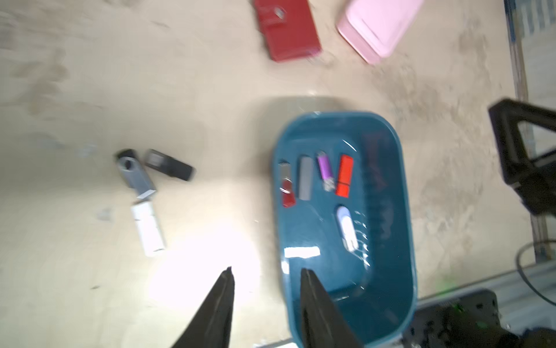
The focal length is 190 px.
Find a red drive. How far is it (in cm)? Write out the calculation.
Pixel: (286, 23)
Opposite edges: (262, 33), (313, 20)
Apparent size = √((313 − 262)² + (33 − 20)²) = 53 px
Real size ≈ 7.1 cm
Depth = focal length × real size ÷ apparent size = 190 × 7.1 ÷ 53 = 25.5 cm
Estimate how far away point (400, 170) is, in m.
0.231
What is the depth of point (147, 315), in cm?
21.2
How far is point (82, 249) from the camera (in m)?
0.201
